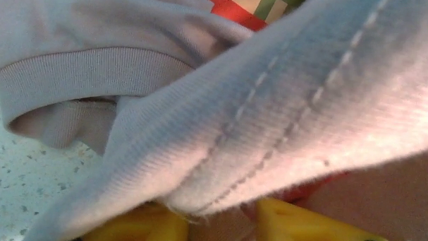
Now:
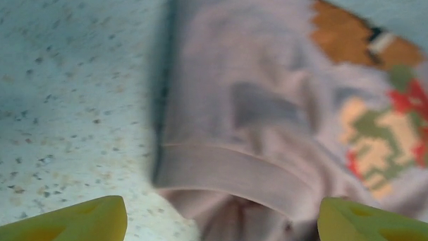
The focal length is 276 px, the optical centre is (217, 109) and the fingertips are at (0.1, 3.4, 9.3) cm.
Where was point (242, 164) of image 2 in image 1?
[70, 63]
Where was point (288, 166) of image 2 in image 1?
[119, 42]
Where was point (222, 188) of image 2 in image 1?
[53, 97]
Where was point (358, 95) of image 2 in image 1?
out of view
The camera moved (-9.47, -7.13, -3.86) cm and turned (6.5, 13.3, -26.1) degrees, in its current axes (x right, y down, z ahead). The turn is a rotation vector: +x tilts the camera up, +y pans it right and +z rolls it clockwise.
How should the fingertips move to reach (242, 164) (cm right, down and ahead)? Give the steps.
Same point in image 1: (70, 63)
Lens distortion: small
Without the rotation = (70, 63) rotated by (-6.5, -13.3, 26.1) degrees = (18, 6)
Parallax in x = 18 - 242 = -224 px
Pixels from centre = 18 - 217 = -199 px
Depth = (focal length * move right - pixels from centre * move ahead) / parallax = (276 * (-9.47) - (-199) * (-3.86)) / (-224) = (-2613.72 - 768.14) / (-224) = -3381.86 / (-224) = 15.1 cm
Right of the camera = (x - centre x) * depth / focal length = (242 - 217) * 15.1 / 276 = 1.4 cm
Down from the camera = (y - centre y) * depth / focal length = (164 - 109) * 15.1 / 276 = 3.0 cm
Offset = (right, down, depth) - fingertips = (1.4, 3.0, 15.1) - (0.1, 3.4, 9.3) = (1.3, -0.4, 5.8) cm
Between the fingers? no
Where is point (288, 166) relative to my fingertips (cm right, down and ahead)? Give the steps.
Same point in image 1: (119, 42)
Lens distortion: small
Without the rotation = (119, 42) rotated by (-6.5, -13.3, 26.1) degrees = (83, 15)
Parallax in x = 83 - 288 = -205 px
Pixels from centre = 83 - 217 = -134 px
Depth = (focal length * move right - pixels from centre * move ahead) / parallax = (276 * (-9.47) - (-134) * (-3.86)) / (-205) = (-2613.72 - 517.24) / (-205) = -3130.96 / (-205) = 15.3 cm
Right of the camera = (x - centre x) * depth / focal length = (288 - 217) * 15.3 / 276 = 3.9 cm
Down from the camera = (y - centre y) * depth / focal length = (166 - 109) * 15.3 / 276 = 3.2 cm
Offset = (right, down, depth) - fingertips = (3.9, 3.2, 15.3) - (0.1, 3.4, 9.3) = (3.8, -0.2, 6.0) cm
Between the fingers? no
